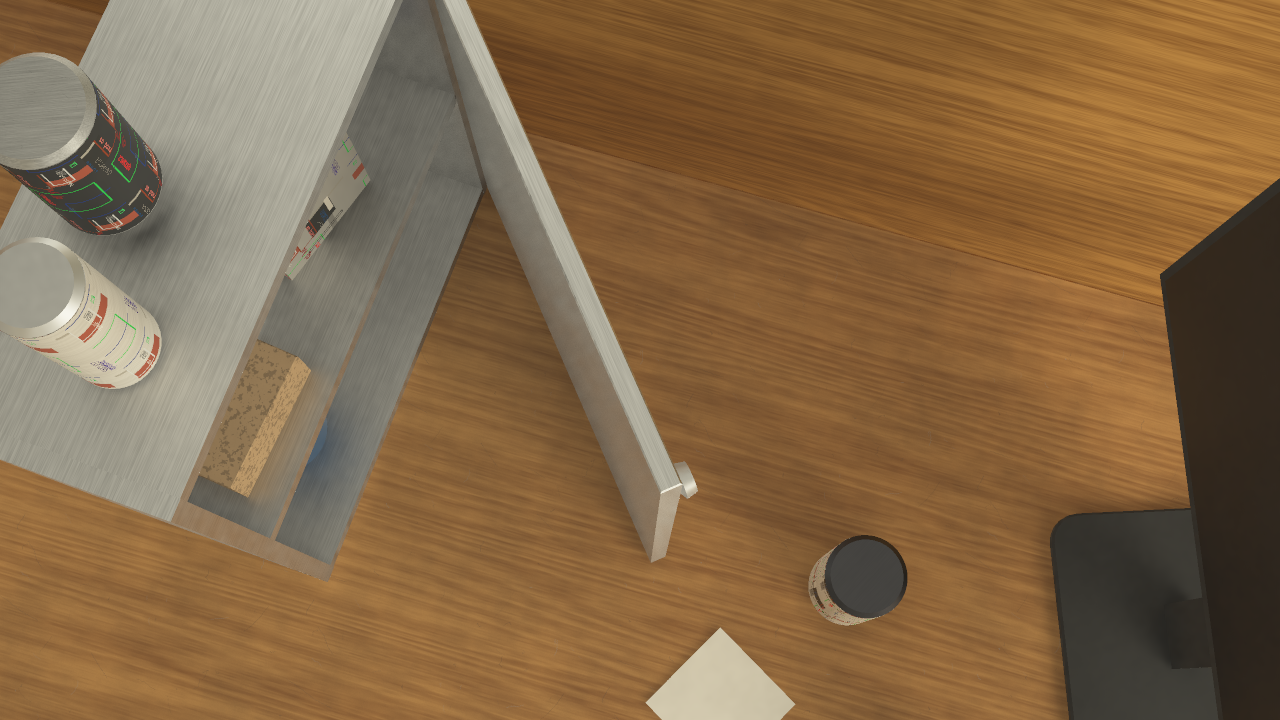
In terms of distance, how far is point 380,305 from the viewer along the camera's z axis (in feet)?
4.386

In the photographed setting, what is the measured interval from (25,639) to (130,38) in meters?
0.610

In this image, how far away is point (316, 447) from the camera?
129.1cm

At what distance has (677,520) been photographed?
51.55 inches

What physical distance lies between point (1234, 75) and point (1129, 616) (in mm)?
462

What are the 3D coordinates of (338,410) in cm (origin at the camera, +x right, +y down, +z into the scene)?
(-26.7, 4.5, 131.5)

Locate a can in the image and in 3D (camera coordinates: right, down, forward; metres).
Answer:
[858, 580], at (0.173, 0.175, 1.177)

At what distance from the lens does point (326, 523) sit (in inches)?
50.90

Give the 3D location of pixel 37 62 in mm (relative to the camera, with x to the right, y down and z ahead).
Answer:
(-319, -158, 786)

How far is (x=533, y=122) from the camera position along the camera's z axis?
1.732 meters

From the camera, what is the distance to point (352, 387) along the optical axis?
1.320m

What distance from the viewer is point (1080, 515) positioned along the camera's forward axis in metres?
1.302

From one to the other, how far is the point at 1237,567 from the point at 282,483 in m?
0.707

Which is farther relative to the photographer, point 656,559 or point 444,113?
point 656,559

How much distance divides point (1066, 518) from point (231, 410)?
71.8cm

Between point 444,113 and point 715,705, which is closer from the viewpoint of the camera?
point 444,113

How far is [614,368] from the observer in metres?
0.876

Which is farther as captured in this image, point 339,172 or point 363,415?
point 363,415
